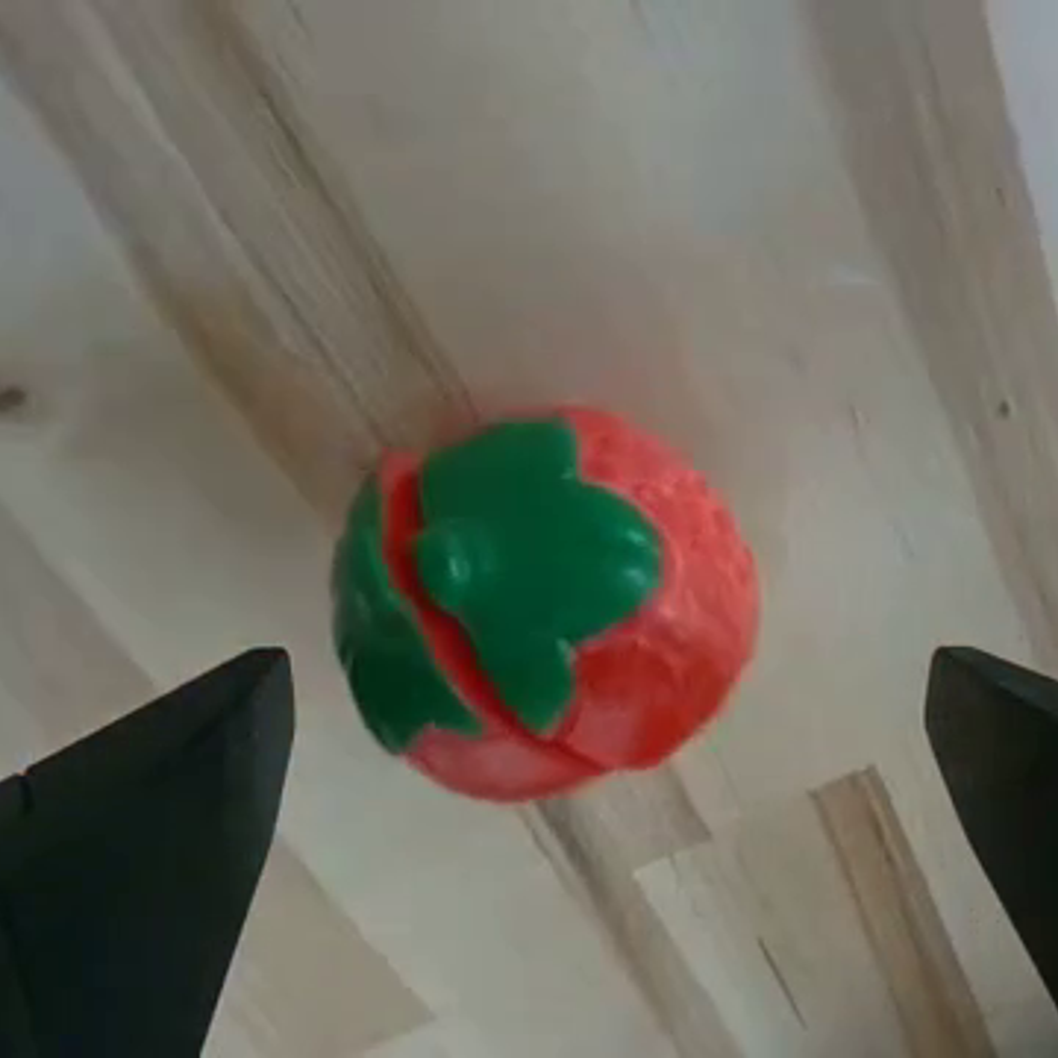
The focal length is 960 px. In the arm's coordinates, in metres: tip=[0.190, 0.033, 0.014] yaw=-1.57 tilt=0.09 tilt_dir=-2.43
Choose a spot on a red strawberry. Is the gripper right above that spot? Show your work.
Red strawberry: pixel (545, 603)
Spot straight below the gripper: (640, 689)
Gap right in the picture ≈ -0.011 m
Gap up in the picture ≈ 0.017 m
Picture right, in the arm's axes = (cos(yaw), sin(yaw)) = (cos(-1.57), sin(-1.57)) = (0.001, -1.000)
Picture up, in the arm's axes = (-sin(yaw), cos(yaw)) = (1.000, 0.001)
Move = gap right × picture right + gap up × picture up = -0.011 × (0.001, -1.000) + 0.017 × (1.000, 0.001) = (0.017, 0.011) m
New position = tip + move = (0.190, 0.033) + (0.017, 0.011) = (0.207, 0.044) m
Length of the move = √(0.017² + 0.011²) = 0.02025 m
Lined up (within 0.02 m)? 0.02025 ≥ 0.02, so no
